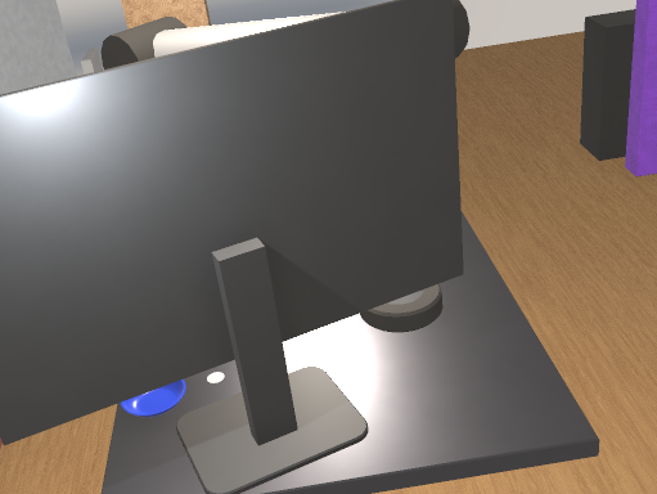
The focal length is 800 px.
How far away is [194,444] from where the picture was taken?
101.3 centimetres

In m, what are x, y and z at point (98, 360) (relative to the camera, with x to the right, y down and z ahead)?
(-0.256, 0.127, 0.880)

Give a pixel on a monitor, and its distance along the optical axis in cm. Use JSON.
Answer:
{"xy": [196, 225], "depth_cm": 86.7}

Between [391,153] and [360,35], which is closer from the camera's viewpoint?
[360,35]

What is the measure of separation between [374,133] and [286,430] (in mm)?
389

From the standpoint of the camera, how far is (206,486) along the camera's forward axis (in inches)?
37.22

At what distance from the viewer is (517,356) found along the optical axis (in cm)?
110.8

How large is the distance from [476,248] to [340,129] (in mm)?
555

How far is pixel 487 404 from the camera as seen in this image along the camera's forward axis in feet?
3.38

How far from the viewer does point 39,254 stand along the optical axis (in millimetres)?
802

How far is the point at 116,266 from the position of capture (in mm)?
845

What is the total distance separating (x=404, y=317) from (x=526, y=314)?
1751mm

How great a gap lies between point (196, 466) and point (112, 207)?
35.5cm

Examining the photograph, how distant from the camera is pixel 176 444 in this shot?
1031 mm

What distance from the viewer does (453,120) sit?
96.1 cm

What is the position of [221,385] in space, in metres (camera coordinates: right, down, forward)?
(-0.152, 0.197, 1.129)

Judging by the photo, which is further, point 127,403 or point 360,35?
point 127,403

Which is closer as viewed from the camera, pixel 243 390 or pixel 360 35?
pixel 360 35
